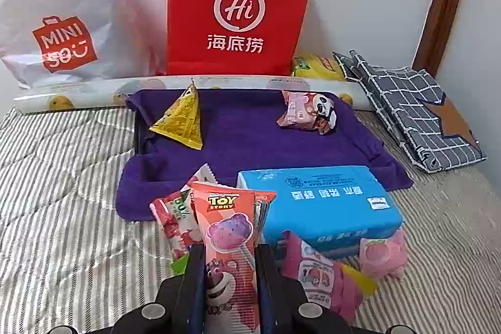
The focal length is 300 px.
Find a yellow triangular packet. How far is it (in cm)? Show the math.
Pixel: (181, 122)
Edge pixels: (171, 106), (202, 135)
Span in the image = √((202 - 171)² + (135 - 106)²) = 42 px
Physical span ≈ 5.6 cm
Distance = focal length × physical span / span in the image = 300 × 5.6 / 42 = 40.0 cm
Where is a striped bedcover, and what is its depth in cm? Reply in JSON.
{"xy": [37, 228], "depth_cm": 26.9}
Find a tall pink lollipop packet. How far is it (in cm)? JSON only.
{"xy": [232, 302], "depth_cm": 9.6}
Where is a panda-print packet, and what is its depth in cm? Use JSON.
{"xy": [309, 114], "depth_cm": 43.5}
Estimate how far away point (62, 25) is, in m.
0.356
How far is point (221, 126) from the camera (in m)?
0.434
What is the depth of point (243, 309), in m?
0.095
